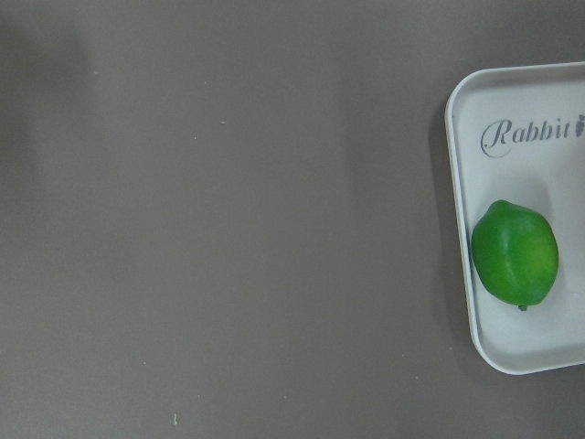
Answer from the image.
**Question:** Camera-to-tray located at (462, 182) range? A rough figure will do.
**Answer:** approx. 31 cm

**Question:** Depth of the spot at pixel (197, 328) from the viewer? A rough figure will do.
**Answer:** approx. 29 cm

**Question:** How far from the camera would you say the spot at pixel (140, 229) is? A rough figure will do.
**Answer:** approx. 29 cm

**Question:** What is the distance between the spot at pixel (140, 229) and the tray located at (462, 182), measured point to point? A rough figure will do.
**Answer:** approx. 23 cm

**Question:** Range to the spot at pixel (538, 421)? A rough figure will do.
**Answer:** approx. 32 cm

**Question:** Tell me the distance between the camera and the spot at pixel (287, 111). A rough figure will do.
**Answer:** approx. 30 cm

**Question:** Estimate how far from the lens the spot at pixel (49, 263) is. A rough figure will do.
**Answer:** approx. 28 cm

**Question:** Tell me the distance between the camera and the spot at pixel (572, 40). A rough figure will do.
**Answer:** approx. 33 cm

